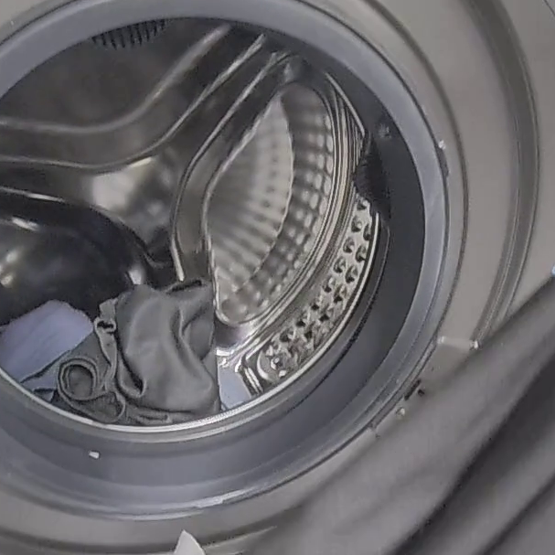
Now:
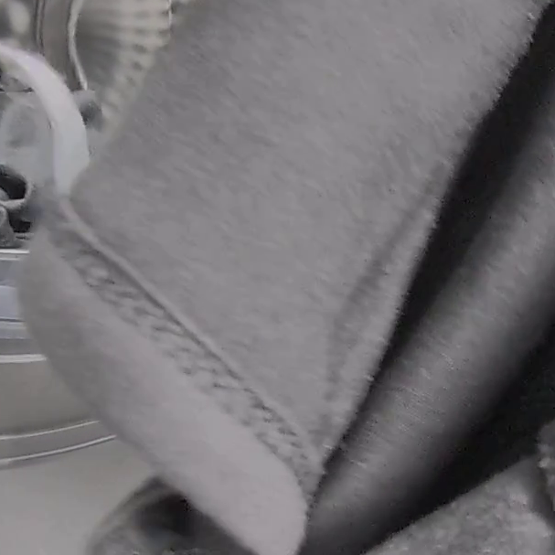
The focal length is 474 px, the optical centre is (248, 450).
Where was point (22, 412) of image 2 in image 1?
[109, 545]
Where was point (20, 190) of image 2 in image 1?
[139, 384]
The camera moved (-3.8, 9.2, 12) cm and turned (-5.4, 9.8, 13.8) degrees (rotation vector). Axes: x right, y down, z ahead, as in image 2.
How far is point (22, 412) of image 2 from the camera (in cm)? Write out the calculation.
In image 1: (109, 545)
Lens distortion: too large to triangulate
Depth by eye ≈ 22.6 cm
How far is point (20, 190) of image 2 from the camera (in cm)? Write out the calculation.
In image 1: (139, 384)
Lens distortion: too large to triangulate
Depth by eye ≈ 24.3 cm
